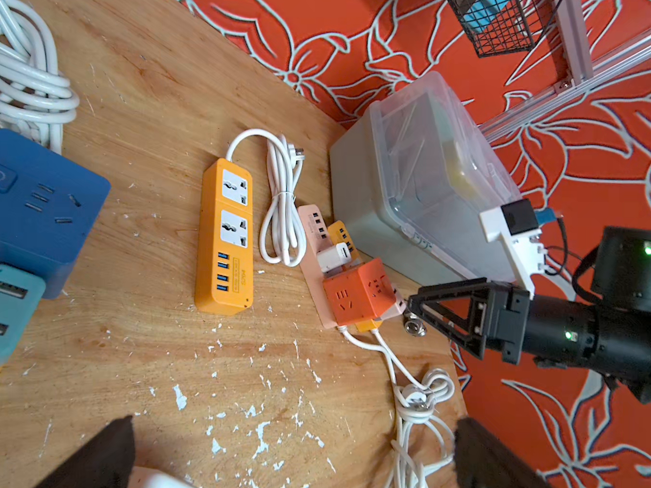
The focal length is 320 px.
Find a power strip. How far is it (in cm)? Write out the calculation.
Pixel: (225, 232)
Opposite edges: (199, 235), (252, 238)
Apparent size = √((252 − 199)² + (238 − 235)²) = 53 px
Real size ≈ 5.6 cm
Depth = focal length × real size / apparent size = 320 × 5.6 / 53 = 33.8 cm
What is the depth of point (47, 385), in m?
0.220
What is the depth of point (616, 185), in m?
0.604
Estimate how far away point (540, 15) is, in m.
0.536
